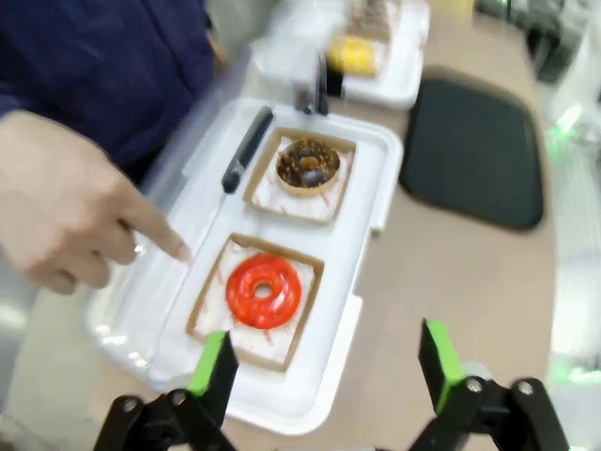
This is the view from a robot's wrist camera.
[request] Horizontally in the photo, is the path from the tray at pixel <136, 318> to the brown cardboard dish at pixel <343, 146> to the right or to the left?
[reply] right
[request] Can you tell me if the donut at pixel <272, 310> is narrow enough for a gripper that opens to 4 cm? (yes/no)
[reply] No
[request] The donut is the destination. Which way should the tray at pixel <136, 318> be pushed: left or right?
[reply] right
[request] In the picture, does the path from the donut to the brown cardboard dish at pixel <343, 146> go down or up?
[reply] up
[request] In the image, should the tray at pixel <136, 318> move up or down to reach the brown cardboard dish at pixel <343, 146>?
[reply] up
